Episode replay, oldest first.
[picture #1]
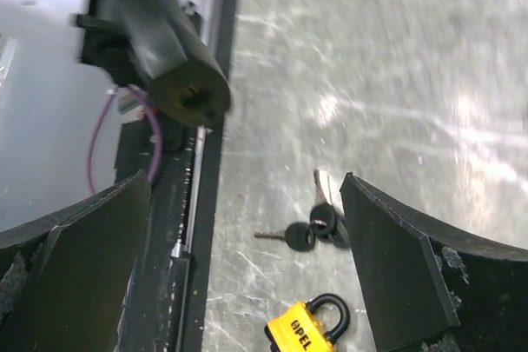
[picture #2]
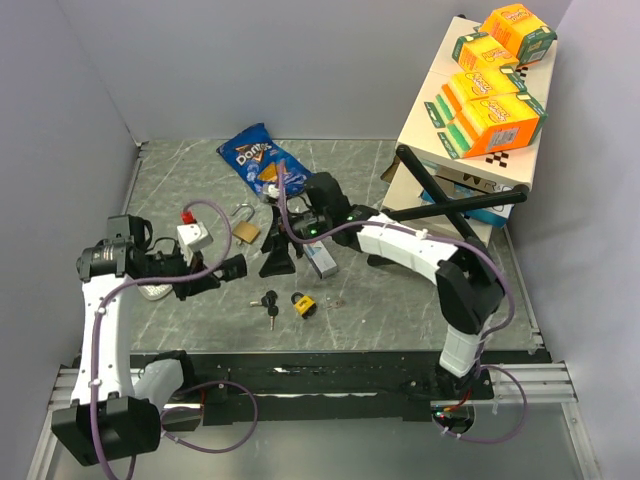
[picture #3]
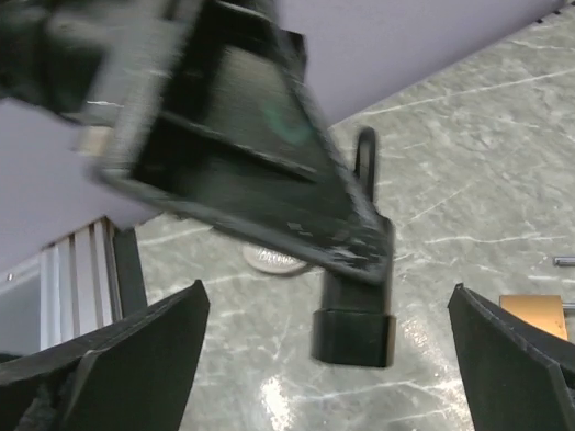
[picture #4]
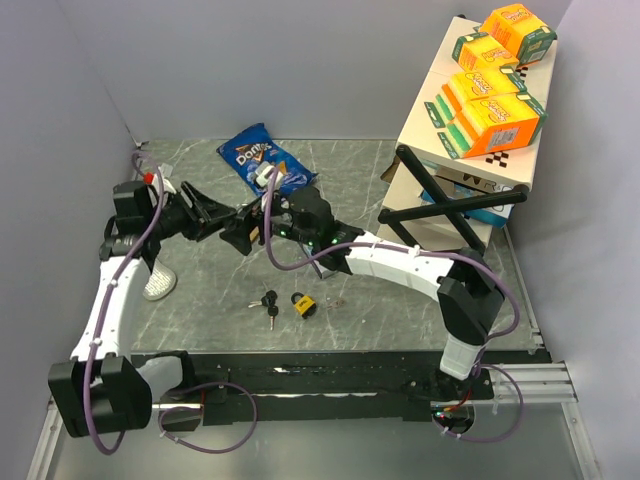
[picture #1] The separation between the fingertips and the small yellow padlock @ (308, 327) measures 7.1 in.
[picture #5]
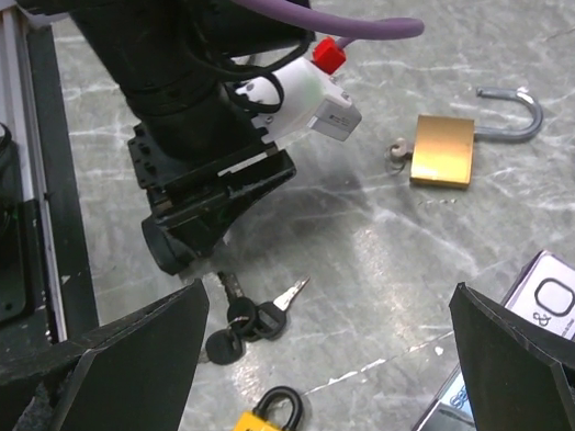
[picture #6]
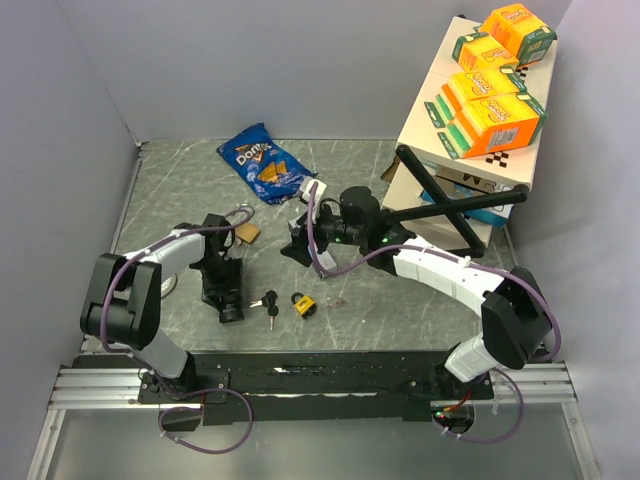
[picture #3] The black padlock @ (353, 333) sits 1.0 in from the gripper's fingertips.
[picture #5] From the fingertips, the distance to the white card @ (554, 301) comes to 8.3 in.
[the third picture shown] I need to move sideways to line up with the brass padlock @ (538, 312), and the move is 6.7 in right.
